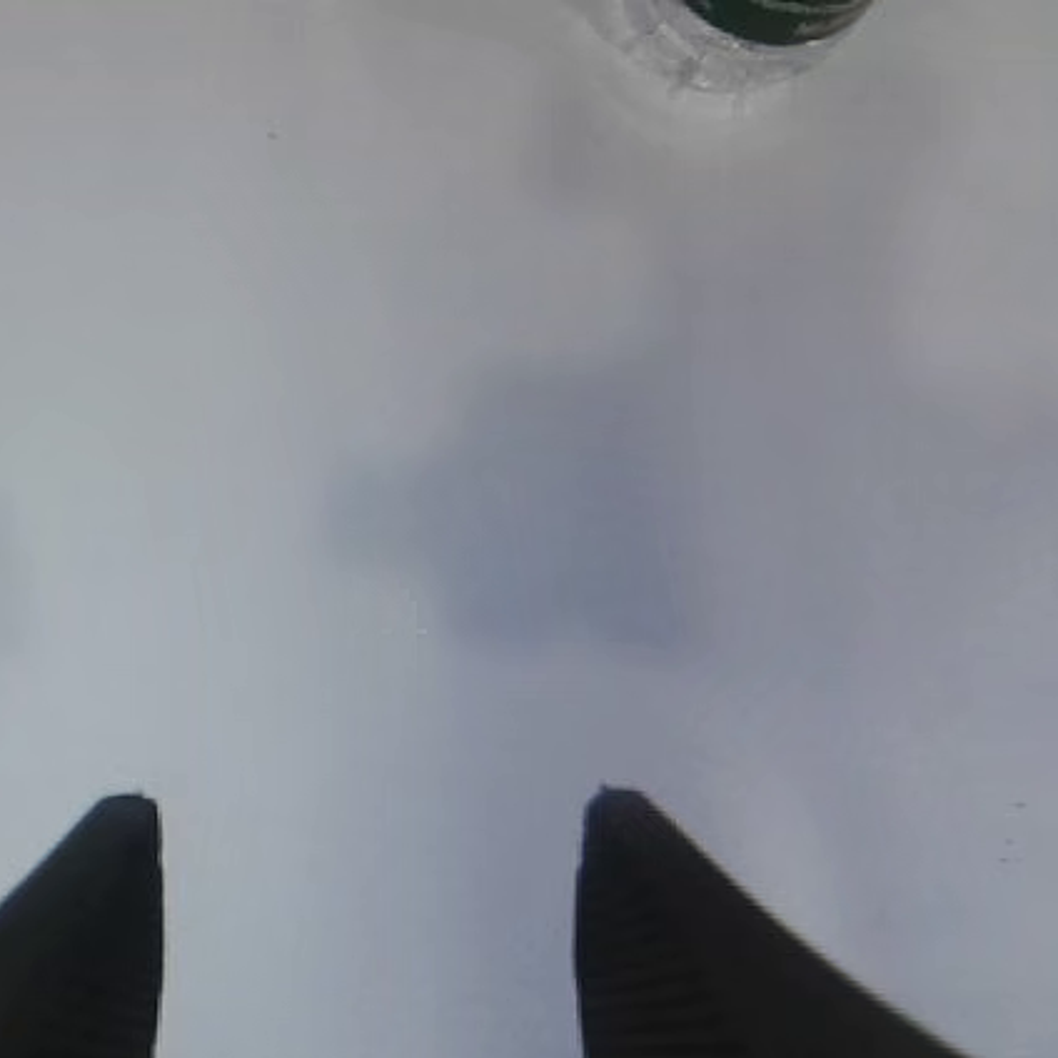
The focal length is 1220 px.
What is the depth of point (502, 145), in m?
0.301
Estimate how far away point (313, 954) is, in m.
0.276
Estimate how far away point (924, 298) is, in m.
0.306
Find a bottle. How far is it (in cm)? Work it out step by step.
Position in the image: (727, 48)
Edges: (622, 47), (829, 47)
Span in pixels = 829 - 622 = 207 px
Actual span ~ 4.8 cm
Depth = focal length * actual span / span in pixels = 1220 * 4.8 / 207 = 28.3 cm
